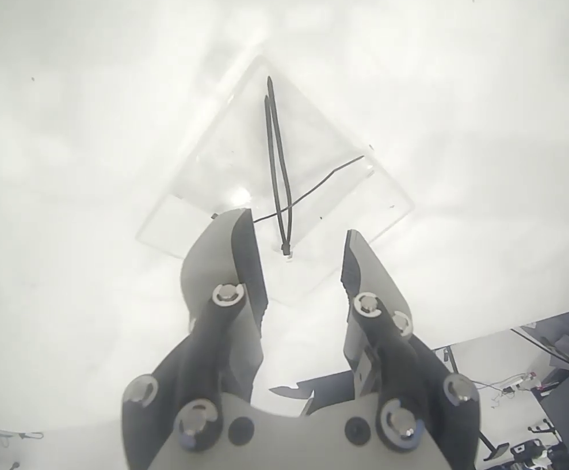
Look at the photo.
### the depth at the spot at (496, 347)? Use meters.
About 1.638 meters

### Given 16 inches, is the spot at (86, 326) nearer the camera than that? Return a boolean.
True

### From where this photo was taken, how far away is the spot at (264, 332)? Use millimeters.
About 254 millimeters

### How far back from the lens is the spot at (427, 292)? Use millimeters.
About 240 millimeters

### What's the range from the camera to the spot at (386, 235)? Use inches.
About 7.5 inches

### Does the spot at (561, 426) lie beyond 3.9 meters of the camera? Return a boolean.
False

